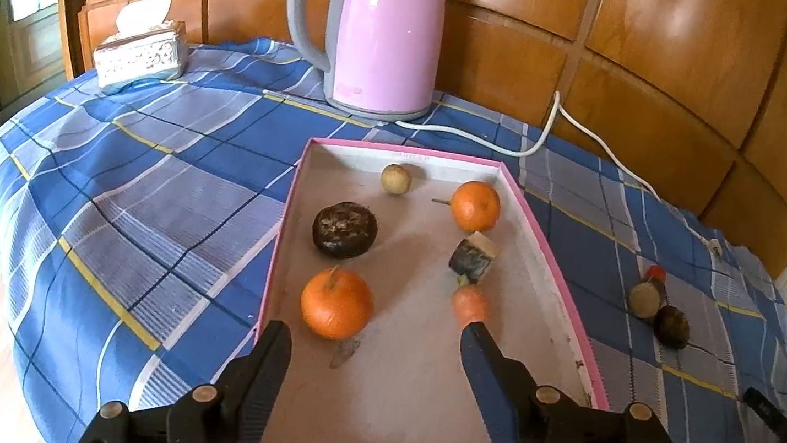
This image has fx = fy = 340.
With y growing downward, would a filter keeping objects whose y is smaller than the y of the dark fruit at pixel (345, 227) keep the carrot at pixel (470, 302)?
Answer: no
If the grey chunk at pixel (473, 260) were exchanged with the dark fruit at pixel (345, 227), would the grey chunk at pixel (473, 260) have to travel rightward in the camera's view?
Answer: no
If the wrist camera were aimed at the carrot at pixel (470, 302), which way should it pan to aim at the dark fruit at pixel (345, 227), left or right?
Answer: left
